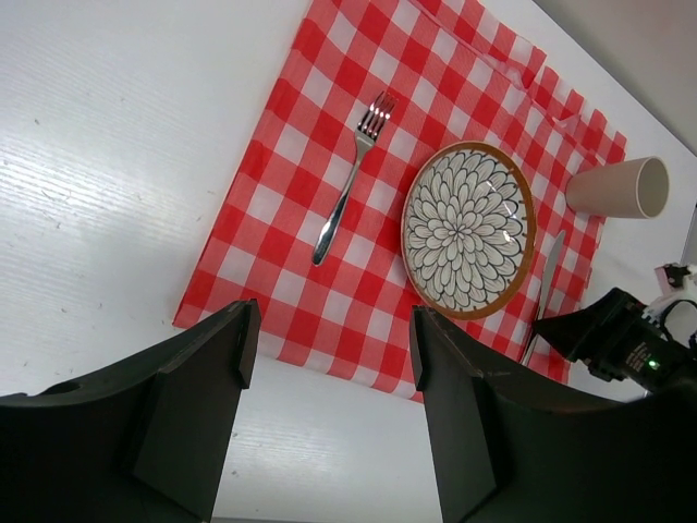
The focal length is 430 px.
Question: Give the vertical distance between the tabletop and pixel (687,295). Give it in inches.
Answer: 7 inches

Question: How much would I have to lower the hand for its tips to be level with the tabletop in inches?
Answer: 11 inches

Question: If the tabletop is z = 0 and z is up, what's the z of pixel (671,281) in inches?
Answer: 6 inches

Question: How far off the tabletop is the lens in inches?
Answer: 16 inches

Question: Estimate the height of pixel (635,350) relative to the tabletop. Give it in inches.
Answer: 6 inches

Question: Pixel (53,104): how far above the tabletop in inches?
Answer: 0 inches

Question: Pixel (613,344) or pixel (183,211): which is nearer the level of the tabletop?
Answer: pixel (183,211)

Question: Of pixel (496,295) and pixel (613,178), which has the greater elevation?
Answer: pixel (613,178)

